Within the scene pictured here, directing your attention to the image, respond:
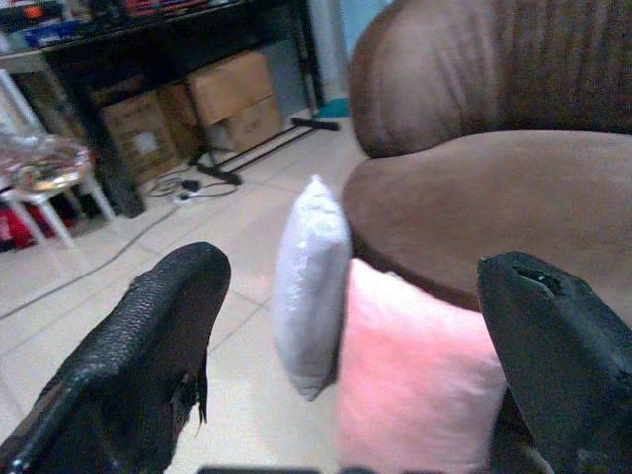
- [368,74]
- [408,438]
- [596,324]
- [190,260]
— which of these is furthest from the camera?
[368,74]

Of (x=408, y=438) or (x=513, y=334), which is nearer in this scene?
(x=513, y=334)

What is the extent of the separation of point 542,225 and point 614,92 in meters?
0.421

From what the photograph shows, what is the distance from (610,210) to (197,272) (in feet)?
2.108

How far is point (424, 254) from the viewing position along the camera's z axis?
0.618 metres

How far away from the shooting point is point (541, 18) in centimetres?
81.1

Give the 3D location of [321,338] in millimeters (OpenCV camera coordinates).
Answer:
(-1, 198, 787)

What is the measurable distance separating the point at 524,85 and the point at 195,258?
3.139ft

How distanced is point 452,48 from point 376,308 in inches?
23.89

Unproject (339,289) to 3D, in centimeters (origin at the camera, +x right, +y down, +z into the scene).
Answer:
(3.2, 9.7, 73.8)

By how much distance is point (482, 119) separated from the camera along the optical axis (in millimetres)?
918

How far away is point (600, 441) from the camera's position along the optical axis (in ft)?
0.205

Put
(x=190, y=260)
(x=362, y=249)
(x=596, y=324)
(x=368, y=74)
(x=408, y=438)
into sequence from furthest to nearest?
(x=368, y=74) > (x=362, y=249) > (x=408, y=438) > (x=190, y=260) > (x=596, y=324)

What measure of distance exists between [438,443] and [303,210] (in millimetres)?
455

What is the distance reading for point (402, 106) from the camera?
0.853m

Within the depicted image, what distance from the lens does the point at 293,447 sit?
0.787 m

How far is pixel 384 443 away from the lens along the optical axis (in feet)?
2.019

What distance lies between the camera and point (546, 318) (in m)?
0.073

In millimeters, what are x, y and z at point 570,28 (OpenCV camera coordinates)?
(487, -410, 789)

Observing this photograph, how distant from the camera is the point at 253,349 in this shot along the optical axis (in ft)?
3.305

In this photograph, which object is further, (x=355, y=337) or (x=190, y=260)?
(x=355, y=337)

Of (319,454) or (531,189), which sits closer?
(531,189)
